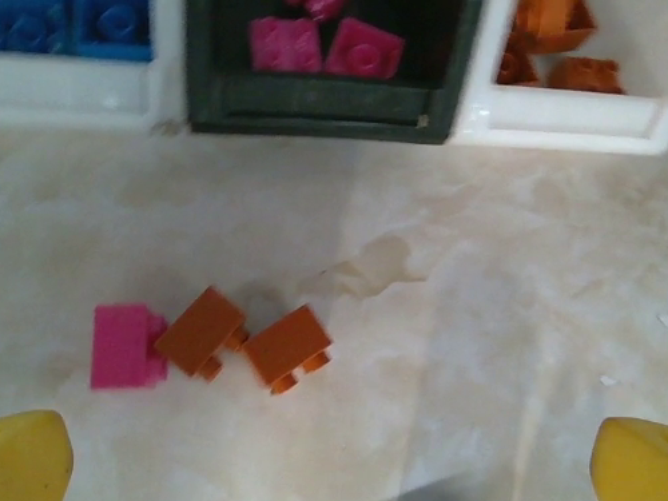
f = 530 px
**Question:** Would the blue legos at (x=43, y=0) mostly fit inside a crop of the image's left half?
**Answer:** yes

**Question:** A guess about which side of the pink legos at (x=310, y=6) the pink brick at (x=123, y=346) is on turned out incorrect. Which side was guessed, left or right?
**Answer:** right

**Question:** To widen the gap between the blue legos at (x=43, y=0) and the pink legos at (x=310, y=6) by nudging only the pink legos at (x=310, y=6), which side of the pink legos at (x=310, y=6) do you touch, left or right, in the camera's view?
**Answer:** left

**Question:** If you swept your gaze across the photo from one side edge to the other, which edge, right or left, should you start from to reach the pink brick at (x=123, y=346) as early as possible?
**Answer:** left

